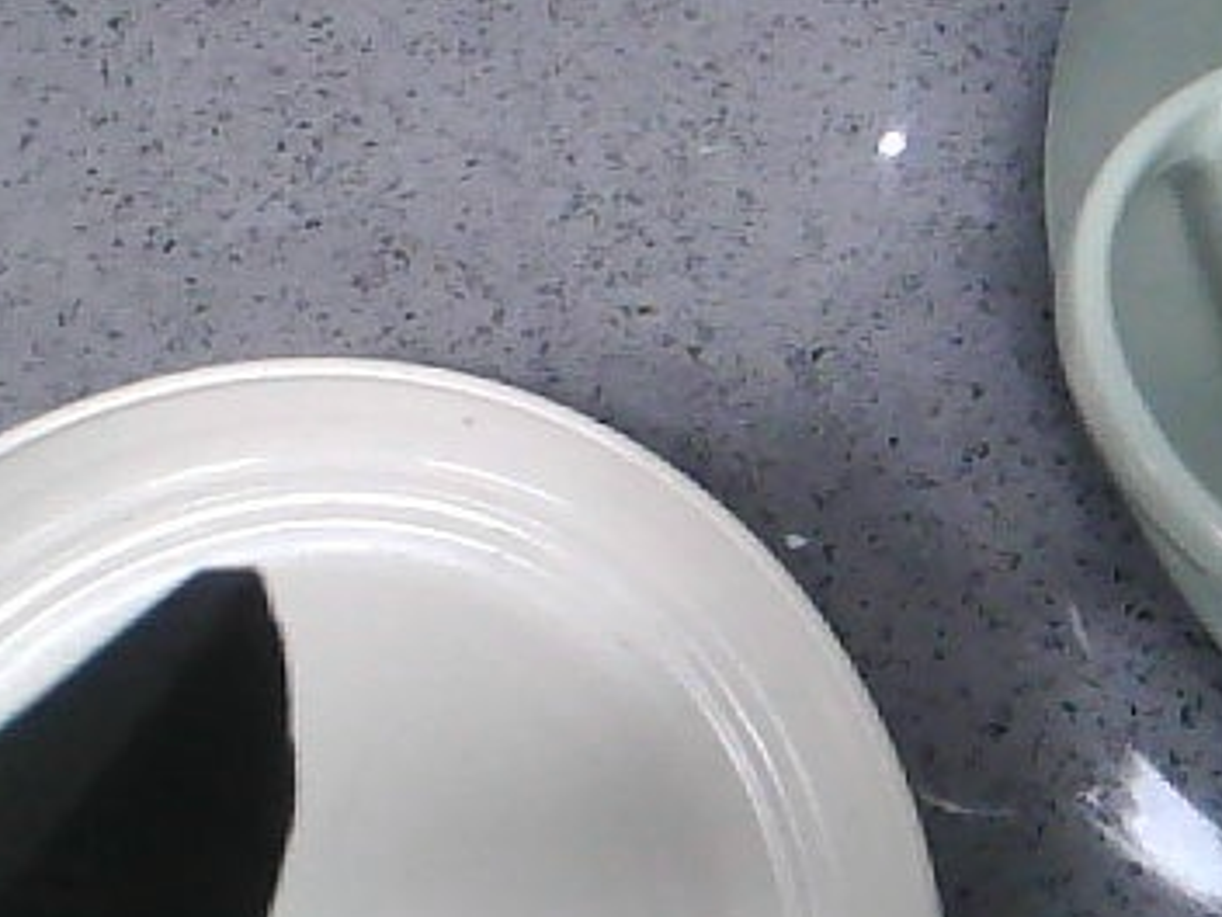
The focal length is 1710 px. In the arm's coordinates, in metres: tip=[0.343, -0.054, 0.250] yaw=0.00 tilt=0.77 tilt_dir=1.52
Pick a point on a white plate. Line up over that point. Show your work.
White plate: at (609, 873)
Going straight down, the gripper lands at: (702, 811)
Error right in the image ≈ -0.014 m
Error up in the image ≈ -0.009 m
Image right, in the arm's axes = (cos(yaw), sin(yaw)) = (cos(0.00), sin(0.00)) = (1.000, 0.000)
Image up, in the arm's axes = (-sin(yaw), cos(yaw)) = (0.000, 1.000)
Move = error right × image right + error up × image up = -0.014 × (1.000, 0.000) + (-0.009) × (0.000, 1.000) = (-0.014, -0.009) m
Target = tip + move = (0.343, -0.054) + (-0.014, -0.009) = (0.329, -0.063) m
Distance to move = √((-0.014)² + (-0.009)²) = 0.017 m
Lined up already (within 0.02 m)? 0.017 < 0.02, so yes
